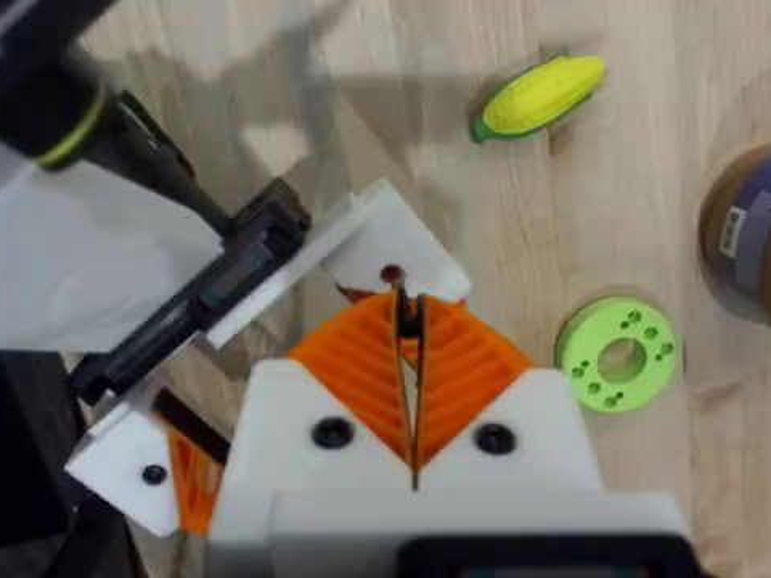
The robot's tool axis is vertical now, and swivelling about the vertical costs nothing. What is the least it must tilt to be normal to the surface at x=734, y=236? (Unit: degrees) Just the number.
83
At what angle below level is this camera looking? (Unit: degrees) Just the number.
72
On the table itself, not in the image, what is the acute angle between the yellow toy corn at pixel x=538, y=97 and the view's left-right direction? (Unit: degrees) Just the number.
26
